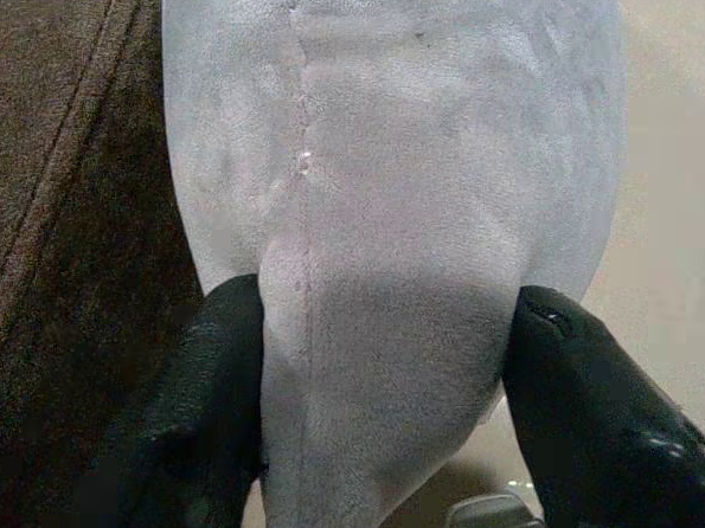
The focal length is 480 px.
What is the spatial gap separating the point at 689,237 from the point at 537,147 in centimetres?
46.4

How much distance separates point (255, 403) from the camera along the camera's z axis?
0.076 m

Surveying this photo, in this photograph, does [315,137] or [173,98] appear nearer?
[315,137]

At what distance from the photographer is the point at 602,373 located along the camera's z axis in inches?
2.82

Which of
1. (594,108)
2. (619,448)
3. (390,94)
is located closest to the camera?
(619,448)

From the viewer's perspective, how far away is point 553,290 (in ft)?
0.287

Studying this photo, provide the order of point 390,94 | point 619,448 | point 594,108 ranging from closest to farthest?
1. point 619,448
2. point 390,94
3. point 594,108

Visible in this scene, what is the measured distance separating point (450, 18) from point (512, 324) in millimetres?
58

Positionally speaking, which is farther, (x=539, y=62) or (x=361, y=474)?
(x=539, y=62)

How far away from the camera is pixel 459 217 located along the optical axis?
0.085 metres

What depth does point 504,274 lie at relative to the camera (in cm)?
8.4

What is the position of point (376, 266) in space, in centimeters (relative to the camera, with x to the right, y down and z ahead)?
(0.4, 0.1, 7.9)

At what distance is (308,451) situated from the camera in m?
0.075

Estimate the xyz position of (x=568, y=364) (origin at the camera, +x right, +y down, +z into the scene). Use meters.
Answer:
(0.033, 0.016, 0.075)

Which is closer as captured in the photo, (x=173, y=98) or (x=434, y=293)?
(x=434, y=293)

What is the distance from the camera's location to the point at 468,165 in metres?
0.089

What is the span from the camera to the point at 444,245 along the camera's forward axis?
8.2 centimetres

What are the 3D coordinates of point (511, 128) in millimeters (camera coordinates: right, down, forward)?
(31, -27, 96)

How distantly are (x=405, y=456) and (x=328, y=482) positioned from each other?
13mm

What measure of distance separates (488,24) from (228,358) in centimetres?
7.9

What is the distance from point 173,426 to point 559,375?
5.7 cm

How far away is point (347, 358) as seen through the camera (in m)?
0.077

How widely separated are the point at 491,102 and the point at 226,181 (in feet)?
0.171
